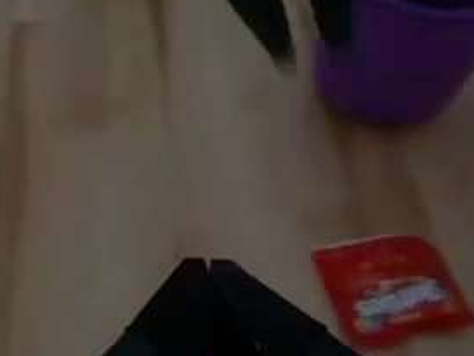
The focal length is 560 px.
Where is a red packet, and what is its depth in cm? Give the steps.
Pixel: (395, 292)
Edge pixels: (382, 237), (405, 337)
Size in pixels = √((405 − 382)² + (337 − 237)²) = 103 px
True size ≈ 6.9 cm
Depth = focal length × true size / size in pixels = 560 × 6.9 / 103 = 37.5 cm
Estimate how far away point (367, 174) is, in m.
0.428
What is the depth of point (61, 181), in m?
0.429
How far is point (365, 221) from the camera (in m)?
0.403
